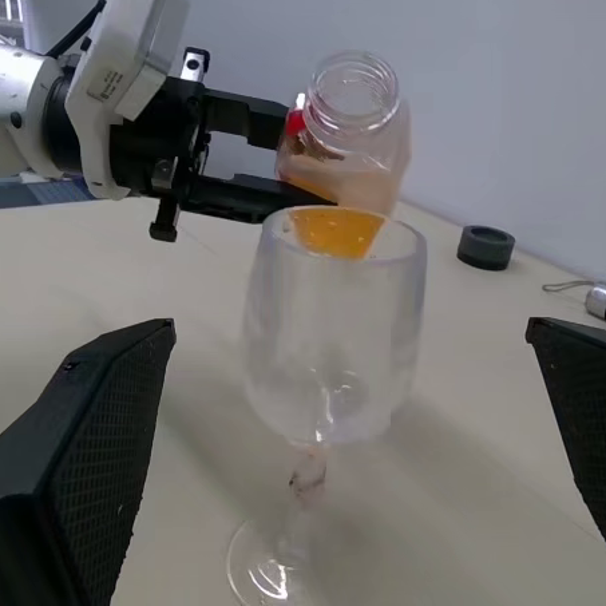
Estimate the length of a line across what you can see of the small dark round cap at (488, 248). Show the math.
Physical size ≈ 6.2 cm
Edge pixels: (460, 240), (510, 255)
Size in pixels = √((510 − 460)² + (255 − 240)²) = 52 px
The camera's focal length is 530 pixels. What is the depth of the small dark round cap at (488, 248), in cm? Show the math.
Depth = focal length × physical size / size in pixels = 530 × 6.2 / 52 = 63.2 cm
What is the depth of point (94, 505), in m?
0.07
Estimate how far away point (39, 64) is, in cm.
24.9
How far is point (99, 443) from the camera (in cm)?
6.9
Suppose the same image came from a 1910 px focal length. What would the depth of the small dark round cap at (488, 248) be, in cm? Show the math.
Depth = focal length × physical size / size in pixels = 1910 × 6.2 / 52 = 227.7 cm
